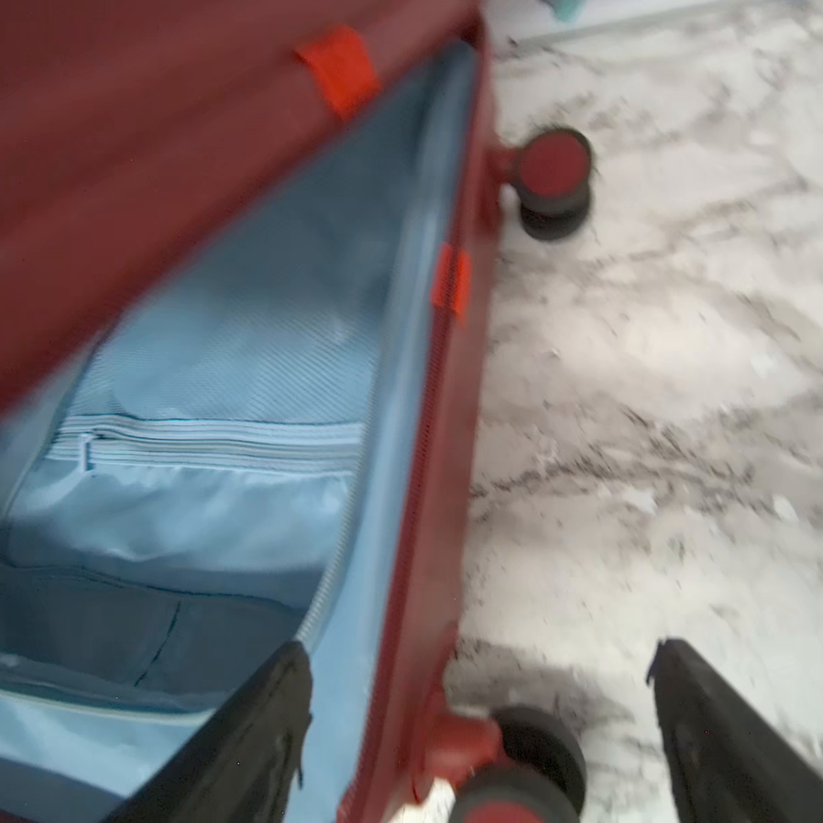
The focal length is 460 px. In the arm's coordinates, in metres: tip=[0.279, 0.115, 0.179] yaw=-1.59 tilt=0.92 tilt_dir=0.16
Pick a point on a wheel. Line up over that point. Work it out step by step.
Wheel: pixel (509, 793)
Going straight down, the gripper lands at: (538, 654)
Error right in the picture ≈ -0.009 m
Error up in the picture ≈ -0.044 m
Picture right, in the arm's axes = (cos(yaw), sin(yaw)) = (cos(-1.59), sin(-1.59)) = (-0.019, -1.000)
Picture up, in the arm's axes = (-sin(yaw), cos(yaw)) = (1.000, -0.019)
Move = error right * picture right + error up * picture up = -0.009 * (-0.019, -1.000) + (-0.044) * (1.000, -0.019) = (-0.044, 0.010) m
New position = tip + move = (0.279, 0.115) + (-0.044, 0.010) = (0.235, 0.125) m
Distance to move = sqrt((-0.044)^2 + 0.010^2) = 0.045 m
Lined up before moving (within 0.02 m)? 0.045 >= 0.02, so no
